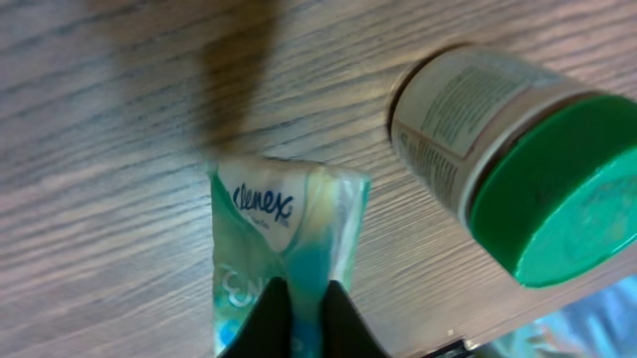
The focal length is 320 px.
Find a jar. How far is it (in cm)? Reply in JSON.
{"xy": [514, 138], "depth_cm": 9.9}
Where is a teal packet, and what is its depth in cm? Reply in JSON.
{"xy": [289, 204], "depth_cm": 9.8}
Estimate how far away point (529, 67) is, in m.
0.116
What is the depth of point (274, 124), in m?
0.139
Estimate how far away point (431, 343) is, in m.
0.359
